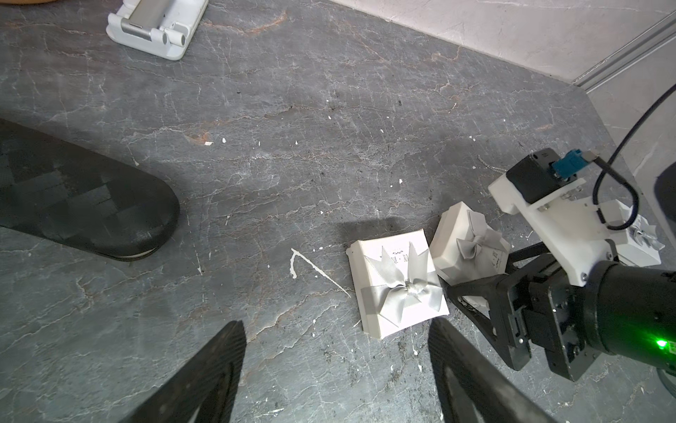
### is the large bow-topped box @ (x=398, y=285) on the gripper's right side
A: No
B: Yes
B

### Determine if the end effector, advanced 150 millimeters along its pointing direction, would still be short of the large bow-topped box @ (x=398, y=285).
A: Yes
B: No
B

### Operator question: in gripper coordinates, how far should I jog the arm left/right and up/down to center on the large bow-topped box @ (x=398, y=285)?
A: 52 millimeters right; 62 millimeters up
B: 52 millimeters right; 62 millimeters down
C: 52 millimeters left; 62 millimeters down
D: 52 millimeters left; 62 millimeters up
B

